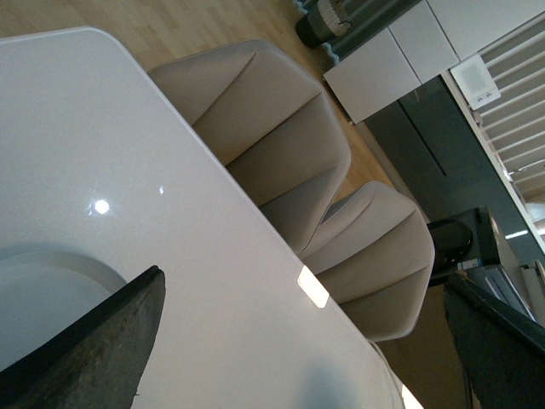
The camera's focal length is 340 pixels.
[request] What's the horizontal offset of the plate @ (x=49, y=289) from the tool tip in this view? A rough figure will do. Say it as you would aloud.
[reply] twenty-five centimetres to the left
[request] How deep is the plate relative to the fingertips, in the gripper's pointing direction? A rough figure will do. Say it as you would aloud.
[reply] twenty centimetres
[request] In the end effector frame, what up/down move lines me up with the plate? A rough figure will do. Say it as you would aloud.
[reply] nineteen centimetres down
